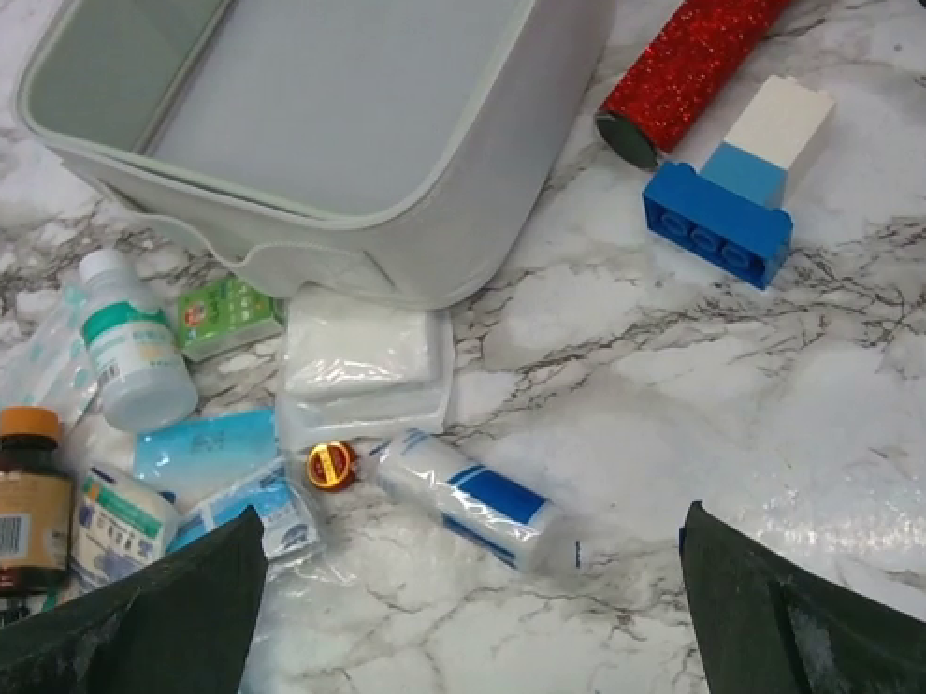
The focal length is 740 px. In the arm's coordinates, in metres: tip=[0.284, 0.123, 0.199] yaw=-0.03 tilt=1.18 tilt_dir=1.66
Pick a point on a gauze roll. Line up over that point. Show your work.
Gauze roll: at (468, 502)
Where the gripper would land: (607, 597)
Error right in the image ≈ -0.052 m
Error up in the image ≈ 0.039 m
Image right, in the arm's axes = (cos(yaw), sin(yaw)) = (cos(-0.03), sin(-0.03)) = (1.000, -0.030)
Image up, in the arm's axes = (-sin(yaw), cos(yaw)) = (0.030, 1.000)
Move = error right × image right + error up × image up = -0.052 × (1.000, -0.030) + 0.039 × (0.030, 1.000) = (-0.051, 0.041) m
New position = tip + move = (0.284, 0.123) + (-0.051, 0.041) = (0.233, 0.164) m
Distance to move = √((-0.051)² + 0.041²) = 0.065 m
Lined up already (within 0.02 m)? 0.065 ≥ 0.02, so no
